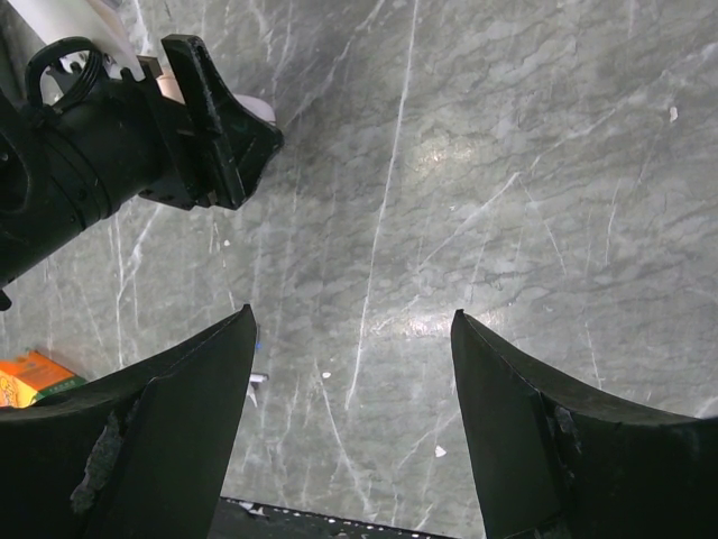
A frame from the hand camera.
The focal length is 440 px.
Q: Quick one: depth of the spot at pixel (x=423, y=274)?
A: 310 millimetres
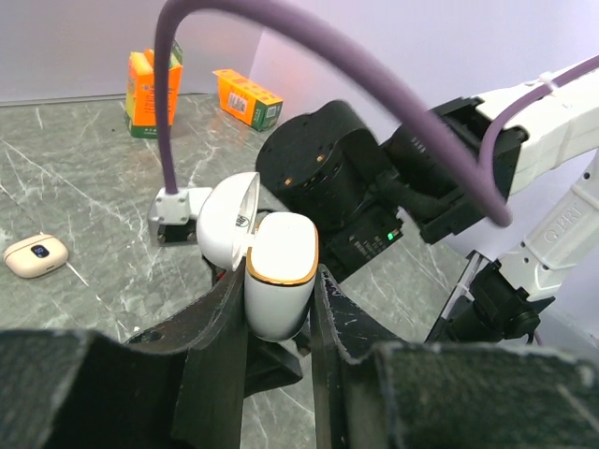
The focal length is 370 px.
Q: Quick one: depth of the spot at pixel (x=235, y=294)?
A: 107 millimetres
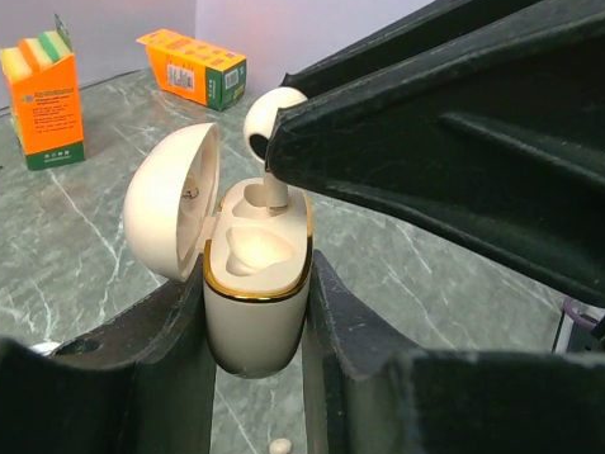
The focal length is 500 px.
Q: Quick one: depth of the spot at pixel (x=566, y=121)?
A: 90 millimetres
